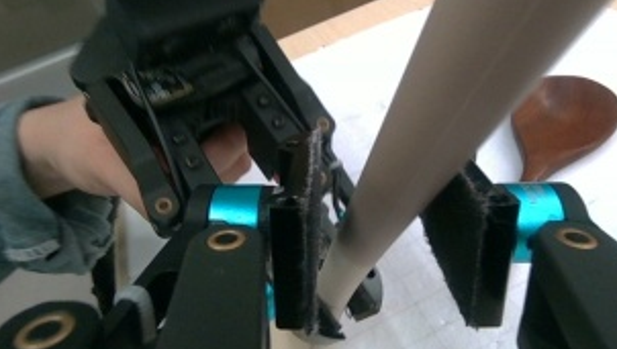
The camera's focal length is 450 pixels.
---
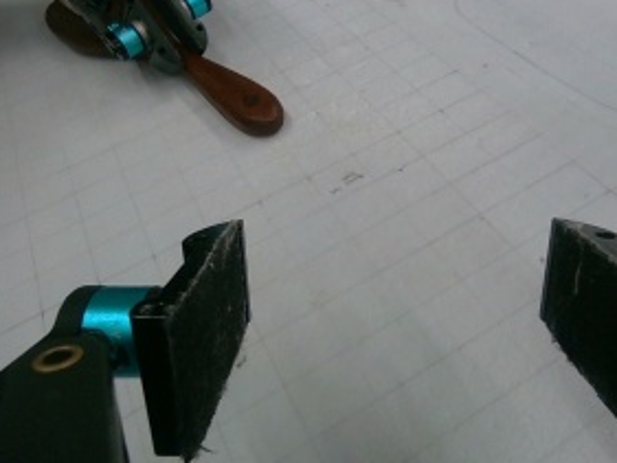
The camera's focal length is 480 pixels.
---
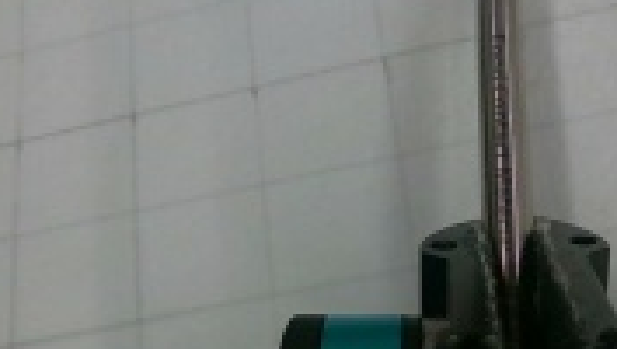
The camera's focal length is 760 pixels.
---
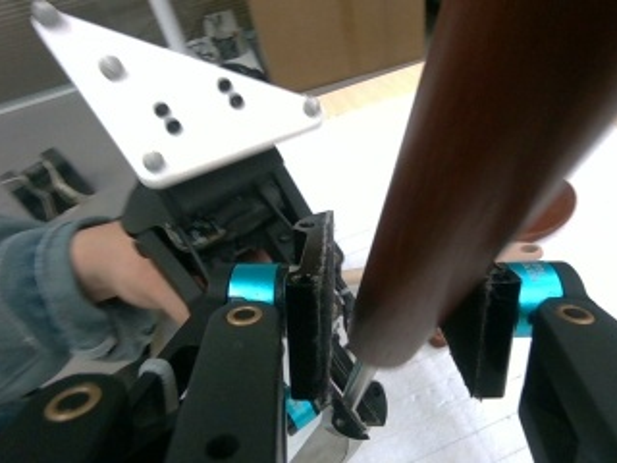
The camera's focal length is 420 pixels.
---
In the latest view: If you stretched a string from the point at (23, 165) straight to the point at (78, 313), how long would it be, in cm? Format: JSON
{"answer_cm": 216.0}
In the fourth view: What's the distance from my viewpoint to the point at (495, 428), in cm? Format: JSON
{"answer_cm": 25.9}
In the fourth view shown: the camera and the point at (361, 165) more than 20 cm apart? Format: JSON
{"answer": true}
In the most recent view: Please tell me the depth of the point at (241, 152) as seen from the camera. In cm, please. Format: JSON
{"answer_cm": 12.7}
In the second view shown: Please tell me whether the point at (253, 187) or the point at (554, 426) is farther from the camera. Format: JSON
{"answer": "point at (253, 187)"}
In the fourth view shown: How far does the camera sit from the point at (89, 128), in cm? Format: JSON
{"answer_cm": 217.9}
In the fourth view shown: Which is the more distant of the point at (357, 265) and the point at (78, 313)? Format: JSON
{"answer": "point at (357, 265)"}
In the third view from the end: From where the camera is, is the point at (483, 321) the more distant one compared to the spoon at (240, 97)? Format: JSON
{"answer": false}
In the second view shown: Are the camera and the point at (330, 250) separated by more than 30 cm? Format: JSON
{"answer": false}
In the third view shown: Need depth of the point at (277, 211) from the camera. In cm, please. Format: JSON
{"answer_cm": 13.2}
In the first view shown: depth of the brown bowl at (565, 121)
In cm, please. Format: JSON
{"answer_cm": 31.9}
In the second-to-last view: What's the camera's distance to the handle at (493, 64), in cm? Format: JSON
{"answer_cm": 12.8}
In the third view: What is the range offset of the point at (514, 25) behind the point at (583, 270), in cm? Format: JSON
{"answer_cm": 5.2}
